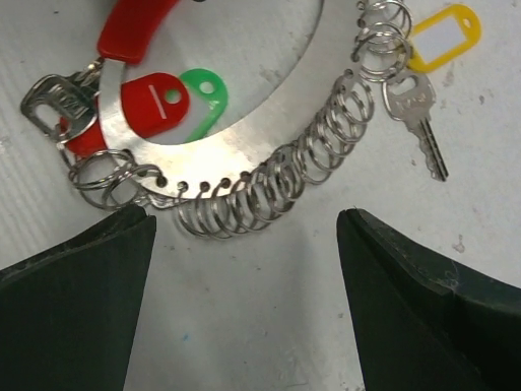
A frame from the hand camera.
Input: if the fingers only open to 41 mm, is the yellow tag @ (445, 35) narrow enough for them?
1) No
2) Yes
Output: 2
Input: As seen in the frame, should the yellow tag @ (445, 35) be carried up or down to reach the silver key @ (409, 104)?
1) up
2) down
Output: 2
